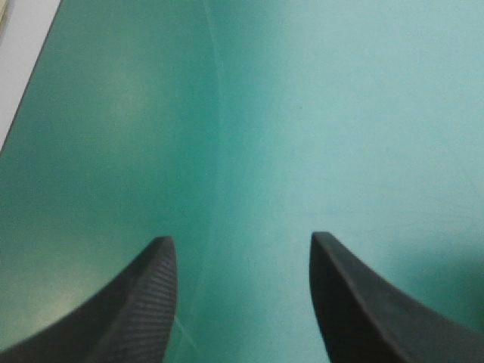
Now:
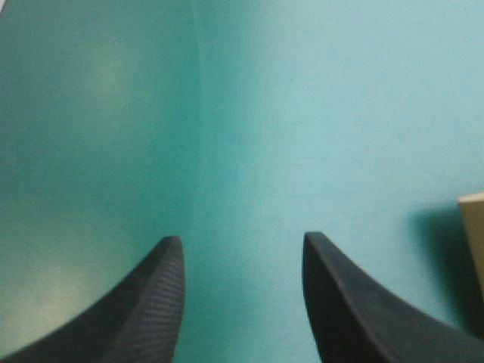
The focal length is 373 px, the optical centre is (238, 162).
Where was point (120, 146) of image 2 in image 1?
[148, 167]
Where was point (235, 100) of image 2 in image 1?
[249, 128]
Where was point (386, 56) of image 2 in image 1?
[385, 88]
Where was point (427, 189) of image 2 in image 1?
[422, 209]
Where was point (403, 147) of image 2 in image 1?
[400, 171]
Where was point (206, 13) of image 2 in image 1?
[224, 50]
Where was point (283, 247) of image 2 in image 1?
[291, 260]
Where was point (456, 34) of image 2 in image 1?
[450, 68]
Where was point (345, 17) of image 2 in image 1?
[349, 53]
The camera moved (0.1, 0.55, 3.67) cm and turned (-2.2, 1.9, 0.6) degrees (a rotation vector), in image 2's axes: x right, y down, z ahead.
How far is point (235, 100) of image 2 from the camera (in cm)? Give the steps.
Match in image 1: (249, 128)
Lens distortion: small
Corrected for the turn = (249, 128) rotated by (2.2, -1.9, -0.6) degrees = (236, 113)
Disparity in y = 113 - 100 = 13 px
Pixels from centre = 113 - 162 = -49 px
Depth = (focal length * move down - pixels from centre * move ahead) / disparity = (373 * 0.55 - (-49) * 3.67) / 13 = (205.15 - (-179.83)) / 13 = 384.98 / 13 = 29.6 cm
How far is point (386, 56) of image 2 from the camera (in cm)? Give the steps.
Match in image 1: (385, 88)
Lens distortion: small
Corrected for the turn = (385, 88) rotated by (2.2, -1.9, -0.6) degrees = (371, 73)
Disparity in y = 73 - 56 = 17 px
Pixels from centre = 73 - 162 = -89 px
Depth = (focal length * move down - pixels from centre * move ahead) / disparity = (373 * 0.55 - (-89) * 3.67) / 17 = (205.15 - (-326.63)) / 17 = 531.78 / 17 = 31.3 cm
